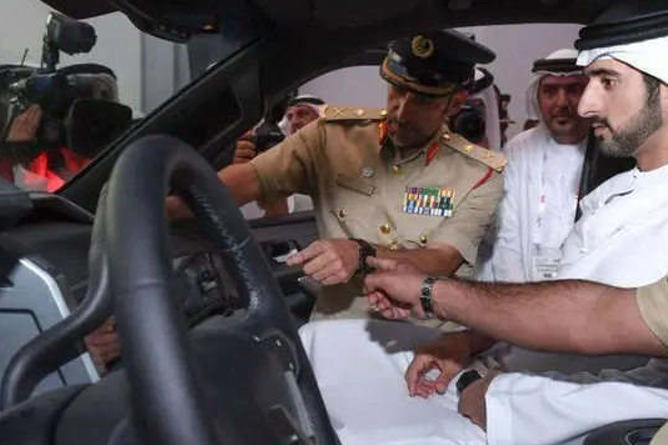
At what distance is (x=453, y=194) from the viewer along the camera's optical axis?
2833 millimetres

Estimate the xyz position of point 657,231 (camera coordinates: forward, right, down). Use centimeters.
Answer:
(197, 64, 2)

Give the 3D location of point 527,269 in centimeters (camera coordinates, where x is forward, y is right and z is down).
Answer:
(288, 56, 14)

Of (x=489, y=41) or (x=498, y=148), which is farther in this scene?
(x=489, y=41)

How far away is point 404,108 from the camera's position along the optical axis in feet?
9.17

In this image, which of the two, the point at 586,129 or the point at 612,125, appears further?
the point at 586,129

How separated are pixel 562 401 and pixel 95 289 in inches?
49.0

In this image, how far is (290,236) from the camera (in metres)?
3.65

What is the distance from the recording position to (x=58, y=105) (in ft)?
8.27

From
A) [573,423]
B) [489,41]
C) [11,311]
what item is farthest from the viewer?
[489,41]

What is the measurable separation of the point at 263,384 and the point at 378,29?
4.19ft

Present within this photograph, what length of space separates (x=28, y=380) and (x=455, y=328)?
6.11ft

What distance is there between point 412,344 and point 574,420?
540mm

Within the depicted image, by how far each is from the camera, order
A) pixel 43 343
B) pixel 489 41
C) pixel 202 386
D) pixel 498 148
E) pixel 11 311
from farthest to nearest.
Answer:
pixel 489 41 → pixel 498 148 → pixel 11 311 → pixel 43 343 → pixel 202 386

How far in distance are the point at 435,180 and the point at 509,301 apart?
110 centimetres

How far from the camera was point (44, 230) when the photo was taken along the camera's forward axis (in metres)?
1.36

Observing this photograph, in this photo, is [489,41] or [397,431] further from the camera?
[489,41]

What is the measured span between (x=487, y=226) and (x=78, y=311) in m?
2.15

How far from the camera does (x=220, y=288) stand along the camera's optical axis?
1569 millimetres

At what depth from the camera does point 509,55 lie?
7.05 m

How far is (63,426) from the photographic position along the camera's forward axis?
32.6 inches

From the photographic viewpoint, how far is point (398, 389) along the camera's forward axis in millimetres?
2150

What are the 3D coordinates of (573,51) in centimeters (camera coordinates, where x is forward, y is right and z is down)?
(354, 85, -61)
